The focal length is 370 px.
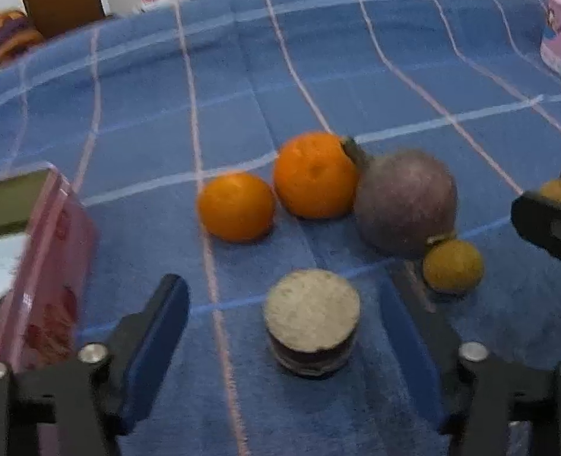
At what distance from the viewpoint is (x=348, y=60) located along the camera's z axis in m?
0.300

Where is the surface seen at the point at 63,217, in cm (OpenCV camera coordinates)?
(-10.8, -0.3, 15.8)

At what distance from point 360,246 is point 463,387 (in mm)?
109

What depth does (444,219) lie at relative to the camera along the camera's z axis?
0.139 m

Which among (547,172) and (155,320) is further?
(547,172)

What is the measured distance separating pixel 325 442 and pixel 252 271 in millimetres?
84

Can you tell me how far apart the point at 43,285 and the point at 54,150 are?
0.180 meters

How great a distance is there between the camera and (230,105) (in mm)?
269

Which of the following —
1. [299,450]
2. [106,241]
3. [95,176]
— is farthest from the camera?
[95,176]

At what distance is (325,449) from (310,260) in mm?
85

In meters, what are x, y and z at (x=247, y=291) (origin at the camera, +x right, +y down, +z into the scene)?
(-0.015, 0.029, 0.161)

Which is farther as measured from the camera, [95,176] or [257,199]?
[95,176]

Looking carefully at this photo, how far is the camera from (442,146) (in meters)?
0.214

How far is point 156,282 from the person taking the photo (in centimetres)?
16.9

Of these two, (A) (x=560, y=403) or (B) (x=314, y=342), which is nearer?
(A) (x=560, y=403)

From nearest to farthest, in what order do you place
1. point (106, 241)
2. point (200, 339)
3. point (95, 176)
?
point (200, 339), point (106, 241), point (95, 176)

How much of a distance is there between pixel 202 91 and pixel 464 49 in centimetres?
26.9

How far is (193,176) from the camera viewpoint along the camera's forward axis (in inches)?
8.56

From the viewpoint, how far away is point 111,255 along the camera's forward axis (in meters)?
0.182

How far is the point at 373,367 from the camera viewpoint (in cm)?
13.3

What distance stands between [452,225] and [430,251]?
1.5 centimetres

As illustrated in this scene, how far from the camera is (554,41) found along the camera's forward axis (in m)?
0.267

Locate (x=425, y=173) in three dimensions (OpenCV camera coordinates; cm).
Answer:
(5.9, -2.1, 13.7)
